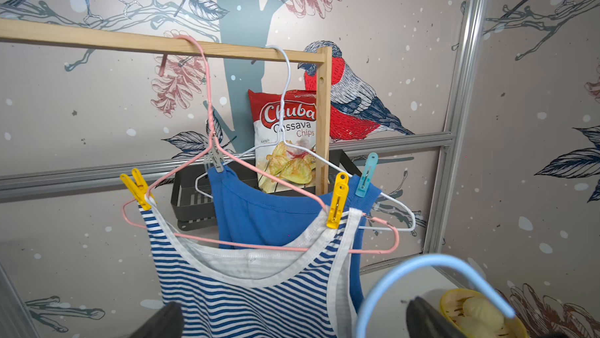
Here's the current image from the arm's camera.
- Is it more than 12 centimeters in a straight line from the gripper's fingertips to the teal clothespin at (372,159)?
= Yep
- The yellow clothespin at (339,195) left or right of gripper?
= right
